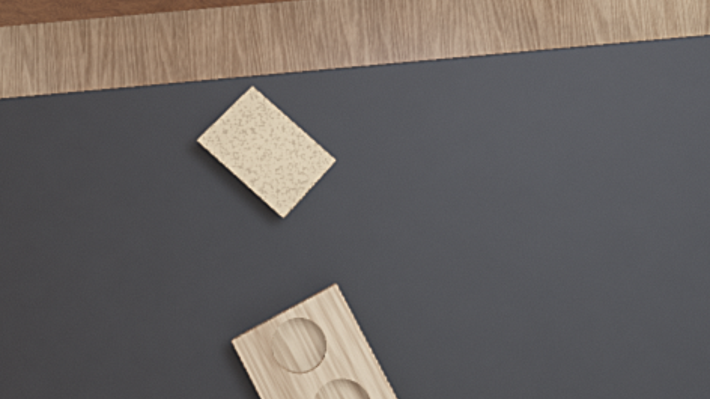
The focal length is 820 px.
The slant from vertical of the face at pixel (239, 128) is 72 deg.
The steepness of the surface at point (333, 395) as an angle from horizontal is 0 deg.
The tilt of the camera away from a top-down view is 3 deg.
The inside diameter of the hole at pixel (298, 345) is 0.042 meters.
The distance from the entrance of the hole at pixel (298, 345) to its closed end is 0.009 meters.
